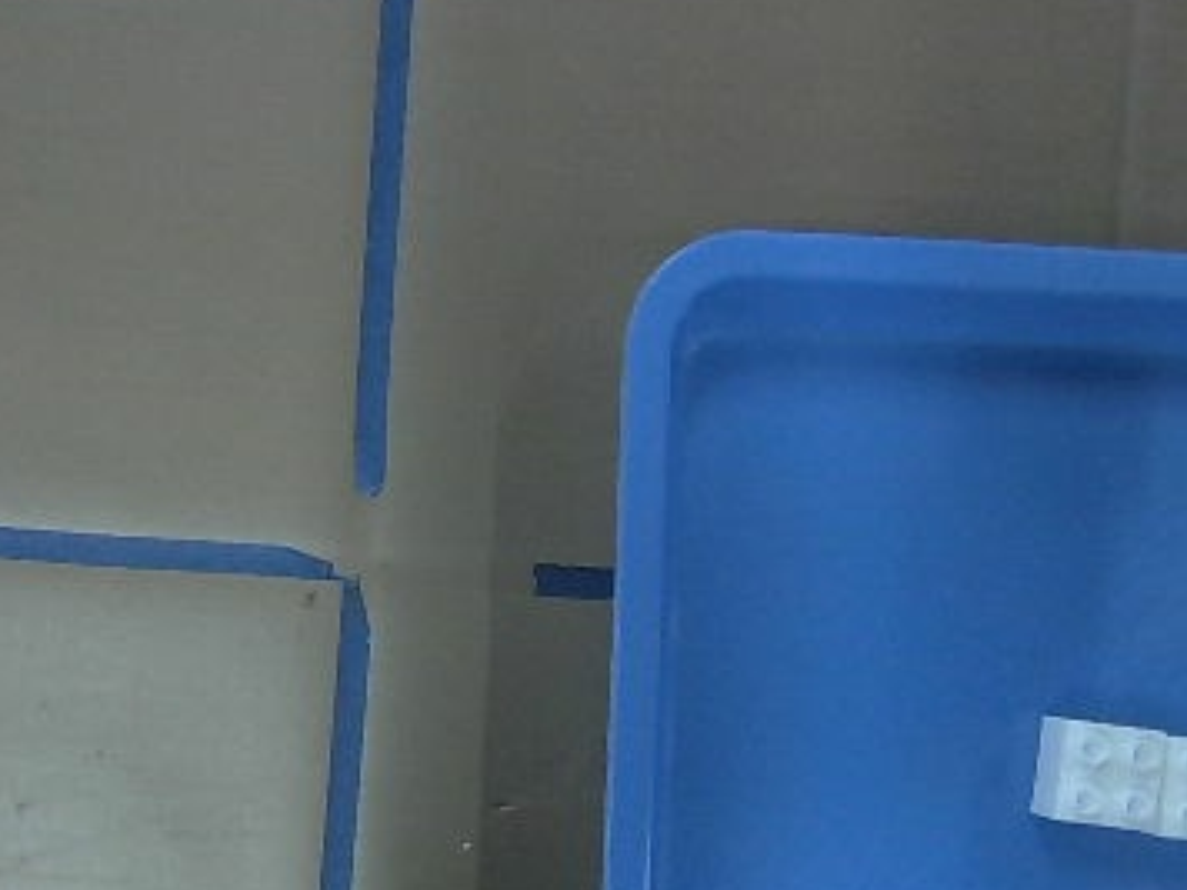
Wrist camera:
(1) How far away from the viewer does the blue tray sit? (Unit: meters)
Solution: Maybe 0.506 m.
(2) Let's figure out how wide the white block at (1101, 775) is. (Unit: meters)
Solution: Around 0.038 m across.
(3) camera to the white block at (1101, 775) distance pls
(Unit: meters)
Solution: Approximately 0.489 m.
